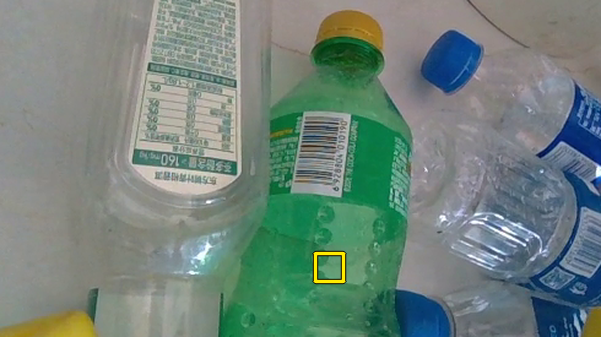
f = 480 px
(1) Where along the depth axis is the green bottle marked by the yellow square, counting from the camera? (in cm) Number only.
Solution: 15.1
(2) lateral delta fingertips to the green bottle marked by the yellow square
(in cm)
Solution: 0.2 to the left
